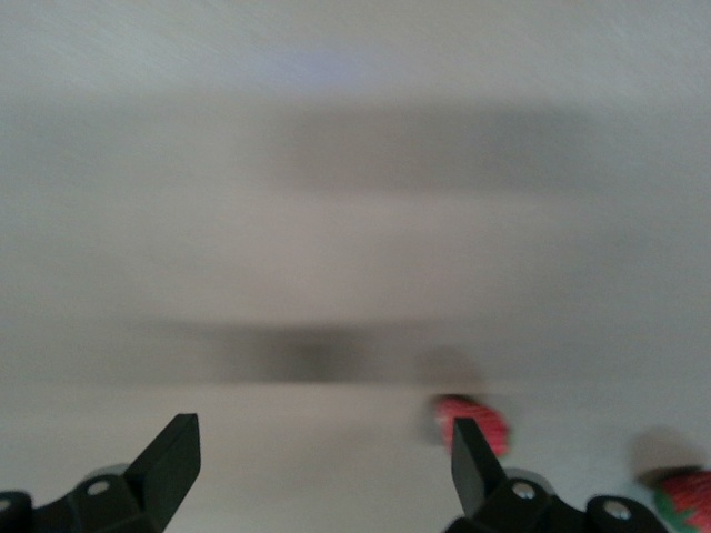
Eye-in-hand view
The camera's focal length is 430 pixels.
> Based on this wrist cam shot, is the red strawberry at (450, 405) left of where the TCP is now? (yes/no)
no
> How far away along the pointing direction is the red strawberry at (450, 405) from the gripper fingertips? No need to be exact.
I'd say 0.05 meters.
